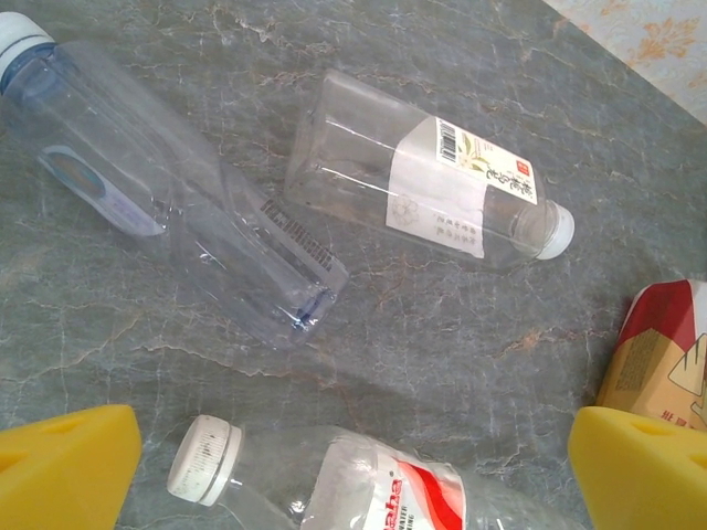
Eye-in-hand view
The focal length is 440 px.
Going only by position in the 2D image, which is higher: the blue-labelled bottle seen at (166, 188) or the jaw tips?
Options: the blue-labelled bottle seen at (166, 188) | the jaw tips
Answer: the blue-labelled bottle seen at (166, 188)
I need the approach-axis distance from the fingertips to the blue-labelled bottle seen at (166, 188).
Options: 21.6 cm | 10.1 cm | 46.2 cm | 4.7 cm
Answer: 10.1 cm
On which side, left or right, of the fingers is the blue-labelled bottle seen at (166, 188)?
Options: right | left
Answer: left
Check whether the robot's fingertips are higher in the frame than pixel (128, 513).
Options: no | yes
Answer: yes
